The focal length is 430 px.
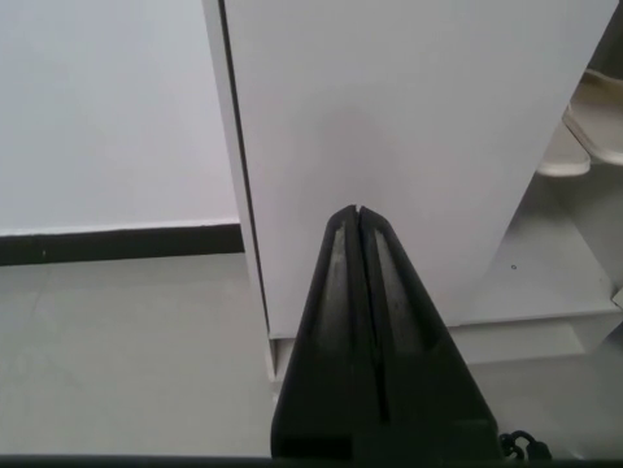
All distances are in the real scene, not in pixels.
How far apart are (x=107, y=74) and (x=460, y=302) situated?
50.4cm

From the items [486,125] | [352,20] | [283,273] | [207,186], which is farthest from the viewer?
[207,186]

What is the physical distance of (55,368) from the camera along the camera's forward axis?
63.9 centimetres

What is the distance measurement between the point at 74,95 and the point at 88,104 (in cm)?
1.8

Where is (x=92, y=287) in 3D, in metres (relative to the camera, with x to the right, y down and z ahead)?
(-0.369, 0.091, 0.727)

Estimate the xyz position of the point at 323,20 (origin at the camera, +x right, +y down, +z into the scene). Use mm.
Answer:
(7, -121, 243)

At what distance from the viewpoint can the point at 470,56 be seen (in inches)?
10.44

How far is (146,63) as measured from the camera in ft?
1.723

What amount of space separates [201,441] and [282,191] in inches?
16.22

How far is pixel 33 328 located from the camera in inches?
26.75

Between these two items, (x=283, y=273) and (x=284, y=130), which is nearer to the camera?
(x=284, y=130)

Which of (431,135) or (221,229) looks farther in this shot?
(221,229)

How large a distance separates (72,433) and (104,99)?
44.7 centimetres

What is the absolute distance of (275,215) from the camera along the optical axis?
352mm

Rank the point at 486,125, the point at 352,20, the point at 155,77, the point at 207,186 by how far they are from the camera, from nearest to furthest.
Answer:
the point at 352,20, the point at 486,125, the point at 155,77, the point at 207,186

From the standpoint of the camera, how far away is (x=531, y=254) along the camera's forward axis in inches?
24.04

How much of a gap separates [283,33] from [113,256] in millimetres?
625

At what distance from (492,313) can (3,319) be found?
743 mm

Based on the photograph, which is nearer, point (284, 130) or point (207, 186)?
point (284, 130)

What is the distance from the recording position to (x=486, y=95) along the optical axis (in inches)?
11.27

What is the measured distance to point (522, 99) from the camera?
29.0cm

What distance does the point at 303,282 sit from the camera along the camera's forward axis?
423mm

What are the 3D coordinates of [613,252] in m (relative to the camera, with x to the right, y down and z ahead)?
(0.415, 0.026, 0.571)
